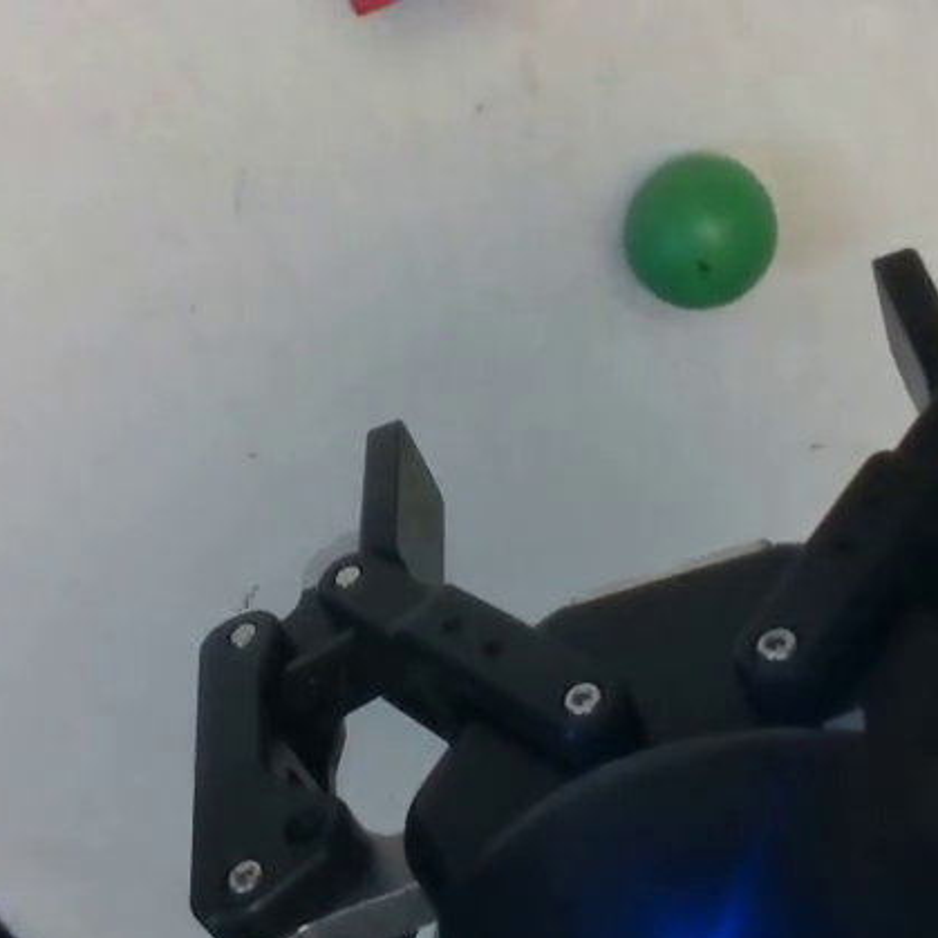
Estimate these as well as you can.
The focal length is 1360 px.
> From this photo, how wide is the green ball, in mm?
about 44 mm
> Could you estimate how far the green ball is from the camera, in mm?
about 383 mm
